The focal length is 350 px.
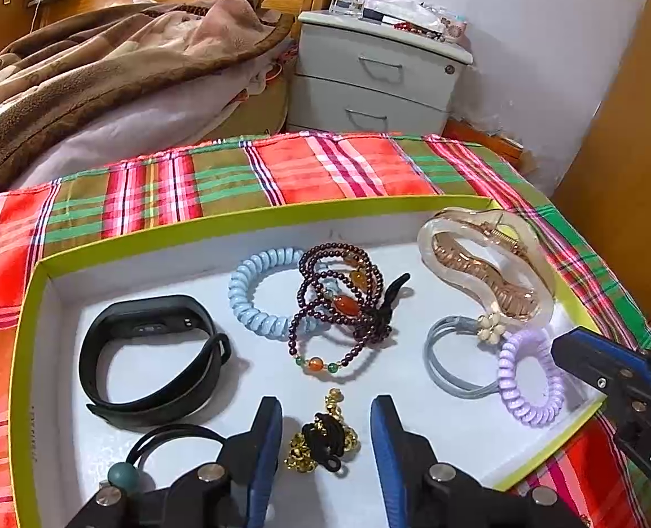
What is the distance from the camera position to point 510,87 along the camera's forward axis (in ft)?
3.27

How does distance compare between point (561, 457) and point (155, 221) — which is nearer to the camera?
point (561, 457)

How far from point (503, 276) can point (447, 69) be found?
692 millimetres

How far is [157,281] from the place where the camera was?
0.16 m

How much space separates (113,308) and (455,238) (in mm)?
180

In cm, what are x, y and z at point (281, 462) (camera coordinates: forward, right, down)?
(11.2, -1.6, 7.3)

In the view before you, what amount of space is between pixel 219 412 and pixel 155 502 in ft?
0.19

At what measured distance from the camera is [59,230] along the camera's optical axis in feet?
0.56

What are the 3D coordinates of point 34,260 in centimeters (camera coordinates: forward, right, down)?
(15.6, -17.5, -1.0)

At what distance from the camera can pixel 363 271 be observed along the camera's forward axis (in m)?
0.17

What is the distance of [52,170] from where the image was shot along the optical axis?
0.29 meters

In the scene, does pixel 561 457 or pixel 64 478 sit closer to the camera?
pixel 64 478

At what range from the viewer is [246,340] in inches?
5.78

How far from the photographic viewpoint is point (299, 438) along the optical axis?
0.12m

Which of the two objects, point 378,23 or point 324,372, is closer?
point 324,372

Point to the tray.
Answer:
(22,381)

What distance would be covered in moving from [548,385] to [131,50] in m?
1.00

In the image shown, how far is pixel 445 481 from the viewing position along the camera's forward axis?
68 millimetres
